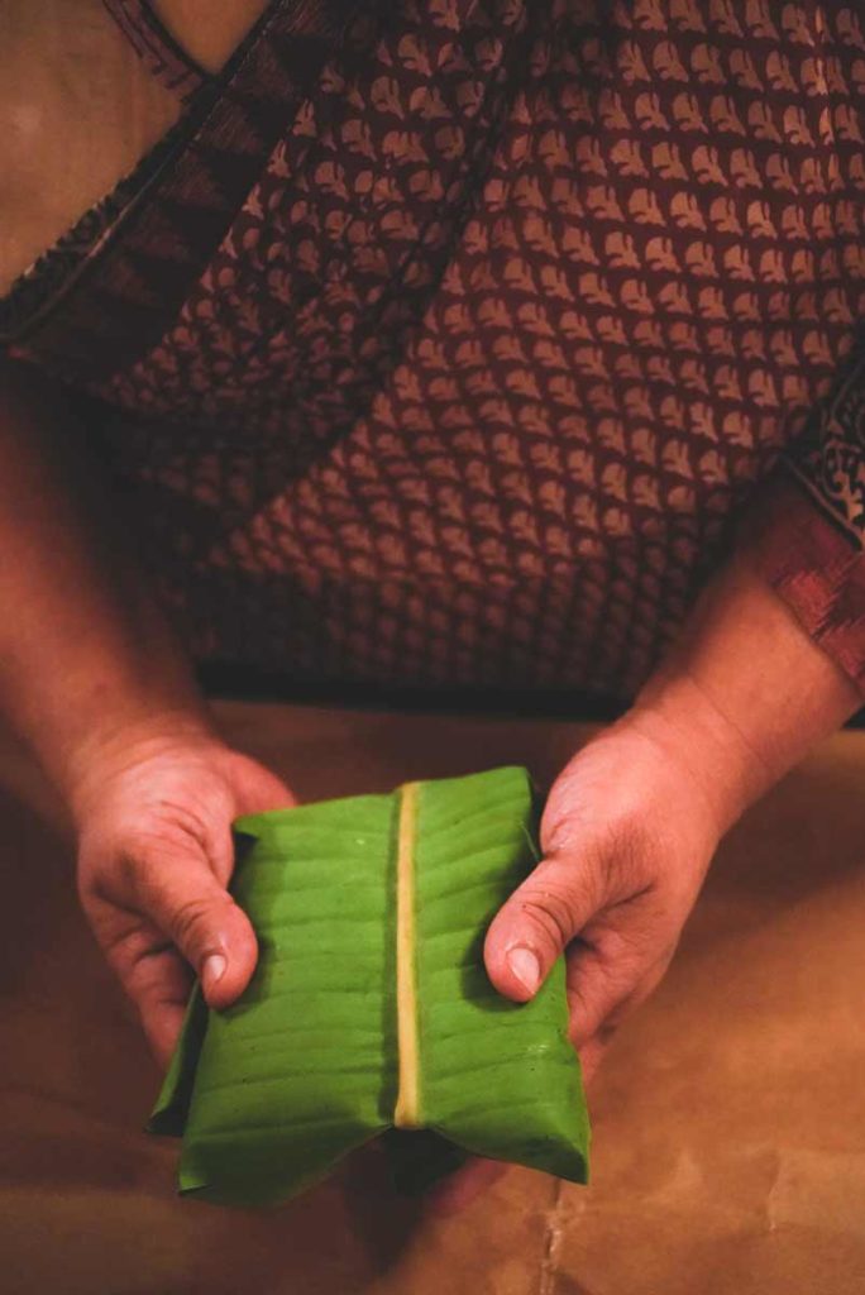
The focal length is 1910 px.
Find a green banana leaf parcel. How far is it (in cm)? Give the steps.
Location: (374, 997)
Opposite edges: (242, 1203), (522, 772)
Size in pixels = sqrt((522 - 242)^2 + (1203 - 772)^2) = 514 px
True size ≈ 18.0 cm
Distance = focal length * true size / size in pixels = 1910 * 18.0 / 514 = 66.9 cm
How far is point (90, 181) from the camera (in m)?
0.759
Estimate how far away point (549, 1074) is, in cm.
64.9
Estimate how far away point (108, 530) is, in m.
0.871
